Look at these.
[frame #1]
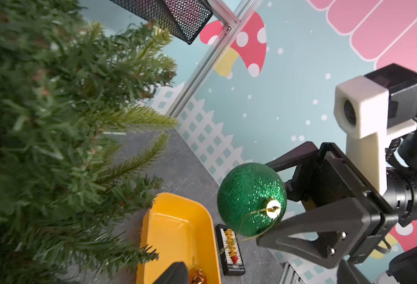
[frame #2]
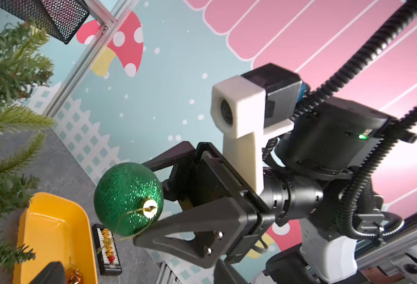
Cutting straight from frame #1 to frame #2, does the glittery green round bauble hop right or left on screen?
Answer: left
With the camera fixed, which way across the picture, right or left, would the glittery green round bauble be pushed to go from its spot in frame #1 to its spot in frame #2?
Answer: left
